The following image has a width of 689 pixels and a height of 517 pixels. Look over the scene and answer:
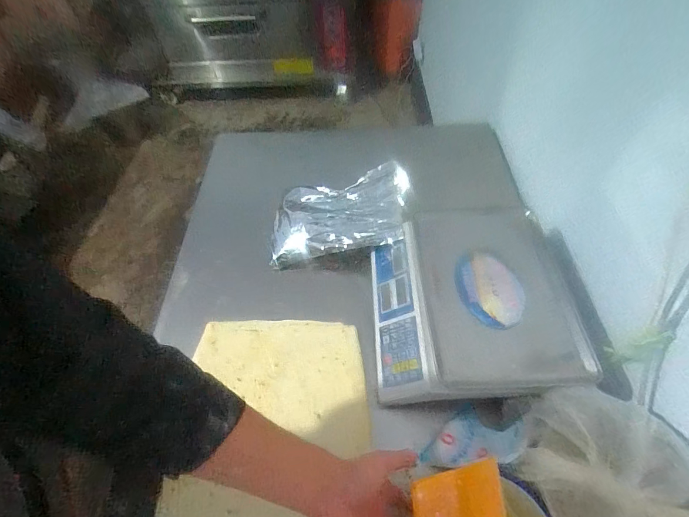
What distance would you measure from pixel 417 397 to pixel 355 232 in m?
0.342

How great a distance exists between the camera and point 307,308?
2.631 ft

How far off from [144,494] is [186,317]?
0.345 metres

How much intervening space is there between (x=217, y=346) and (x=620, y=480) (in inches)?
24.14

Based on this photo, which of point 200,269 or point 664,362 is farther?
point 200,269

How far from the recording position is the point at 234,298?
78.9 centimetres

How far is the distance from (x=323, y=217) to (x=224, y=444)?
0.492 meters

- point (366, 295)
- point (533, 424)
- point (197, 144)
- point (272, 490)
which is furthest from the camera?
point (197, 144)

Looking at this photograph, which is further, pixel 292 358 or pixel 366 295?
pixel 366 295

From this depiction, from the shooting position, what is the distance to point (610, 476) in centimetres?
40.1

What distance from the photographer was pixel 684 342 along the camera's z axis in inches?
17.87

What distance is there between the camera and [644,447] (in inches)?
16.22

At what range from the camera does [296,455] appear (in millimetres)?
391

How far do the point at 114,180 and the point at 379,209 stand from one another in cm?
85.4

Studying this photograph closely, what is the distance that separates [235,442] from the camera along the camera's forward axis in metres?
0.364

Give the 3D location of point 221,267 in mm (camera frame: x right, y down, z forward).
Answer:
(-282, 20, 801)

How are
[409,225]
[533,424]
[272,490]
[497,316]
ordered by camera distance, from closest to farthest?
[272,490]
[533,424]
[497,316]
[409,225]

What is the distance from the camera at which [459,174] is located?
0.994 meters

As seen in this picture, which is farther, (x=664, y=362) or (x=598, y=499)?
(x=664, y=362)

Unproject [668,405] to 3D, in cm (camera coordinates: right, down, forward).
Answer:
(44.1, 20.0, 47.9)

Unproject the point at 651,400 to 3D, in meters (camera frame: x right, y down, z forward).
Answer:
(0.437, 0.203, 0.500)

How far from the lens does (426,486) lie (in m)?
0.367

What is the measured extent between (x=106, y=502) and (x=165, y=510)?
83mm
